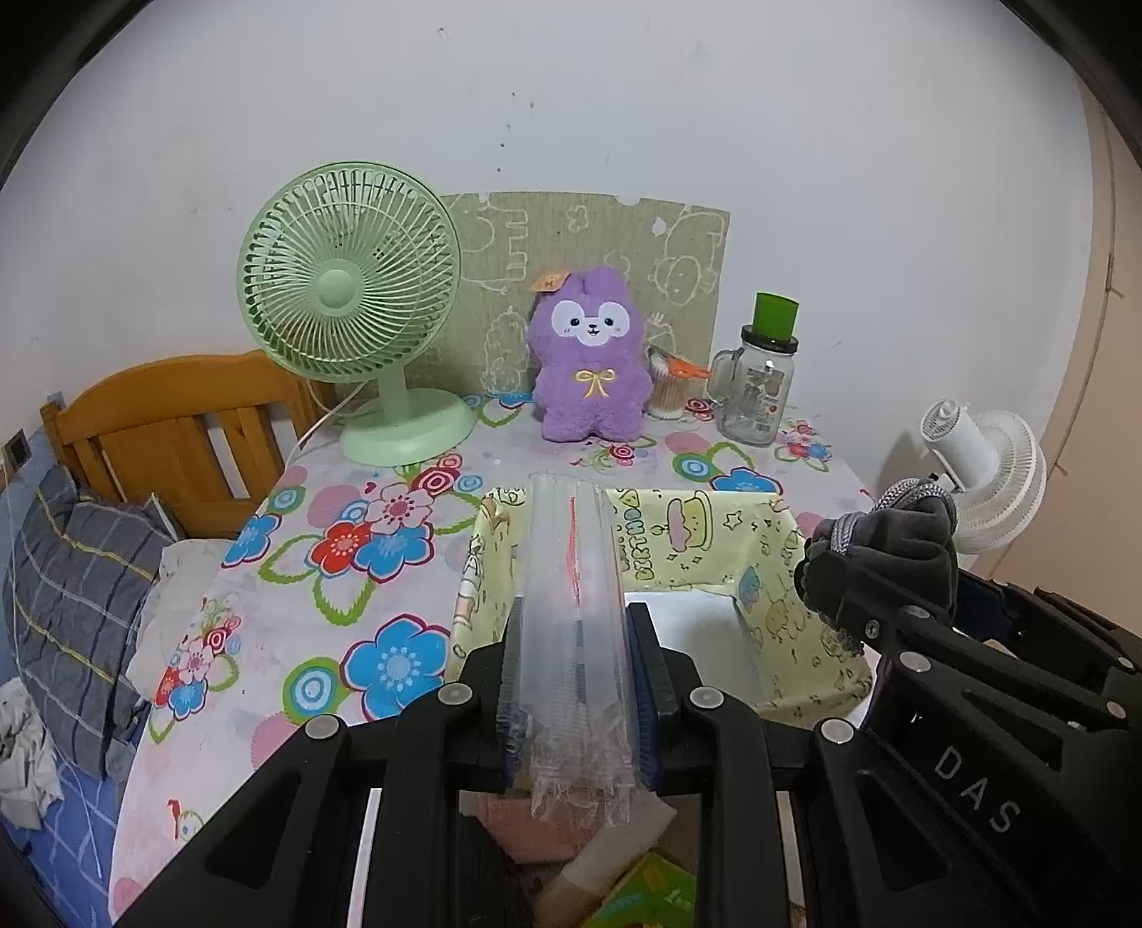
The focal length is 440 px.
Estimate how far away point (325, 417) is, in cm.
54.2
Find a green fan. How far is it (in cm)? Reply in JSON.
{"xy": [350, 300], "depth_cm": 30.6}
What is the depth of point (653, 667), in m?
0.09
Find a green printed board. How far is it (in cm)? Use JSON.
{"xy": [686, 258], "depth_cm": 51.0}
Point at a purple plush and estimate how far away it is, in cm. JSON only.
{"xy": [593, 354], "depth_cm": 47.1}
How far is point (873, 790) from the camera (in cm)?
4.7
